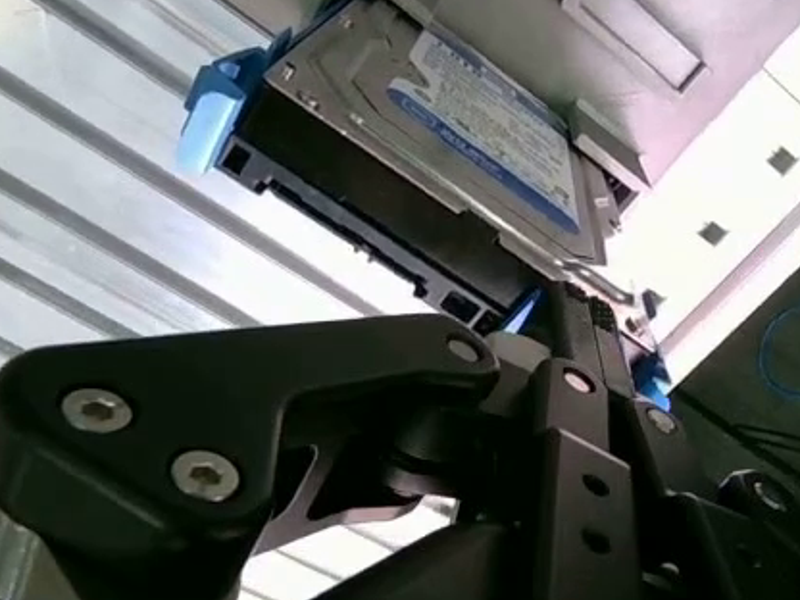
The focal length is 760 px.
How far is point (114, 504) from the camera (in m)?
0.068
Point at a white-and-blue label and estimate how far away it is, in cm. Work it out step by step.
Position in the image: (475, 112)
Edges: (414, 65), (573, 182)
Size in the image = √((573 - 414)² + (182 - 65)²) = 197 px
Real size ≈ 5.6 cm
Distance = focal length × real size / size in the image = 760 × 5.6 / 197 = 21.6 cm
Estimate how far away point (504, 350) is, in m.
0.133
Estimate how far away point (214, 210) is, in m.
0.317
